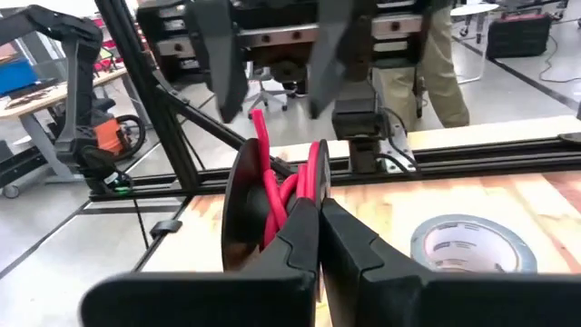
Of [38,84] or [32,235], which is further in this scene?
[38,84]

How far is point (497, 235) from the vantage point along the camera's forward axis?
0.964 ft

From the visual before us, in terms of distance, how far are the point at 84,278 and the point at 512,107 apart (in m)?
3.152

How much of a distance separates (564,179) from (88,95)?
2.970ft

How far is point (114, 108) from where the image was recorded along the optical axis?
3.538 metres

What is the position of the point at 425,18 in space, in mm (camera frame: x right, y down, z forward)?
(81, -85, 174)

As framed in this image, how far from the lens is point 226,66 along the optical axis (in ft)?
0.487

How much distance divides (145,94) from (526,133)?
2.322ft

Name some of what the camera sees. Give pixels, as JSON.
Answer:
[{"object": "red cord", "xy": [290, 185]}]

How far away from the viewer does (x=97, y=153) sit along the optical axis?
643 mm

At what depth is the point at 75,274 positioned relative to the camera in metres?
1.670

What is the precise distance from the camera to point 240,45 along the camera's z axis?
19.1cm

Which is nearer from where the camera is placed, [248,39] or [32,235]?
[248,39]

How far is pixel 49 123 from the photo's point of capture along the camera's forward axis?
278.8cm

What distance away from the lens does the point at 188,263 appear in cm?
45.5

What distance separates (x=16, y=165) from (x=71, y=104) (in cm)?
300.4

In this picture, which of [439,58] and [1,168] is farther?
[1,168]

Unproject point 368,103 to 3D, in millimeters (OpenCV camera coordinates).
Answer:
(123, -91, 460)
